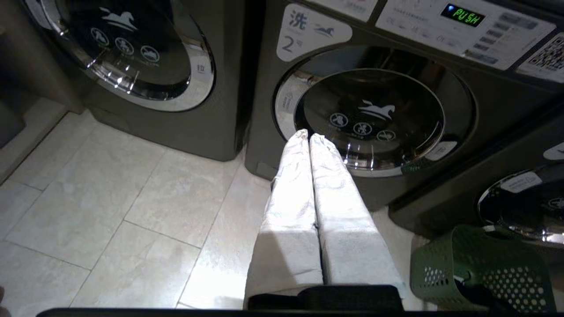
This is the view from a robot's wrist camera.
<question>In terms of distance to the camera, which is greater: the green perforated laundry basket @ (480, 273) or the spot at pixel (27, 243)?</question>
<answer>The green perforated laundry basket @ (480, 273)</answer>
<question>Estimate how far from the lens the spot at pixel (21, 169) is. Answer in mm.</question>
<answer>~1186 millimetres</answer>
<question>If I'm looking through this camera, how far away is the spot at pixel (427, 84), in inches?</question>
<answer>~26.4 inches</answer>
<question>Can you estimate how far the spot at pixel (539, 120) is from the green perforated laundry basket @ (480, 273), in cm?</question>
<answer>~85.4 centimetres</answer>
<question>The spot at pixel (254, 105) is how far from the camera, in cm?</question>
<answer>~94.0 centimetres</answer>
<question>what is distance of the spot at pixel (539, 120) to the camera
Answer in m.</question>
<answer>~0.702 metres</answer>
